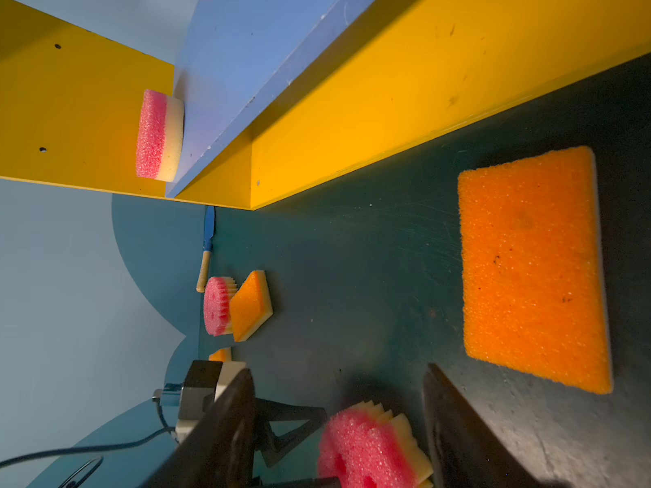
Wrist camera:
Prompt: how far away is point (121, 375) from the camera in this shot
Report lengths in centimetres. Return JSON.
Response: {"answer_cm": 69.7}

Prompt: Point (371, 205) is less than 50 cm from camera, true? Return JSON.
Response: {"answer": true}

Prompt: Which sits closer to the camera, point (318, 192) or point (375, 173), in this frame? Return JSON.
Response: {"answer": "point (375, 173)"}

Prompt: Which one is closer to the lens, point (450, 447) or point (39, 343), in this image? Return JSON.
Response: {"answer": "point (450, 447)"}

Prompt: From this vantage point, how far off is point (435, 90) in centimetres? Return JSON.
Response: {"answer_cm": 21.2}

